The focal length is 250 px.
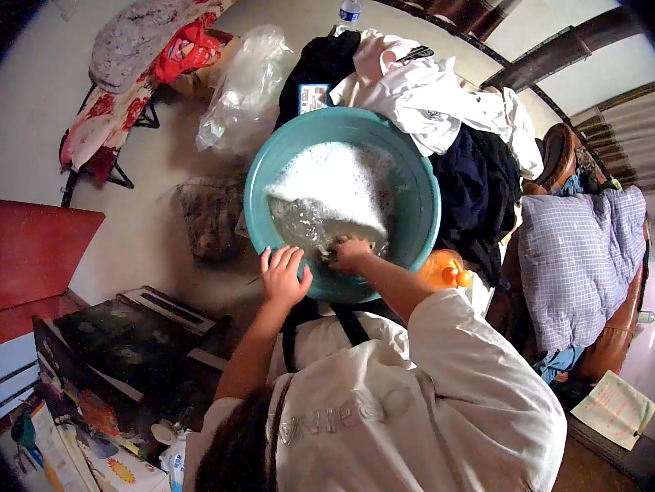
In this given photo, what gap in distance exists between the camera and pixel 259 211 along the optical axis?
504 mm

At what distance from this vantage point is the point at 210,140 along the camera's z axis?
0.821 meters

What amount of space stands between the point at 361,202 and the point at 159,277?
1.084 metres

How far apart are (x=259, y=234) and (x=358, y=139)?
32.6cm

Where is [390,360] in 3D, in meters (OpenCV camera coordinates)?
(0.074, 0.135, 0.269)

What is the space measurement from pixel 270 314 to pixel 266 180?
0.284 meters

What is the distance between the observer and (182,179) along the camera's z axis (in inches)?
44.57

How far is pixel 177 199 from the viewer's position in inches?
42.41

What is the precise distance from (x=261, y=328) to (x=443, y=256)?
1.307ft

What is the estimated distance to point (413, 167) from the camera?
0.544 metres

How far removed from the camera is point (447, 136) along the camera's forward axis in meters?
0.482

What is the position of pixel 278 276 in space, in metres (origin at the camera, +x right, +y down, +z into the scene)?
(-0.090, 0.054, 0.451)

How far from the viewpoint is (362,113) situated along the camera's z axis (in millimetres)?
482

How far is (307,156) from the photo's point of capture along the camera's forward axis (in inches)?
23.12

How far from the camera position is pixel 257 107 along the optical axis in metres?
0.702

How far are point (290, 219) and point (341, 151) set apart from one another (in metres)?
0.220

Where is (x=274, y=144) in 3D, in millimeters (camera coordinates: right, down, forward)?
(-110, -212, 486)
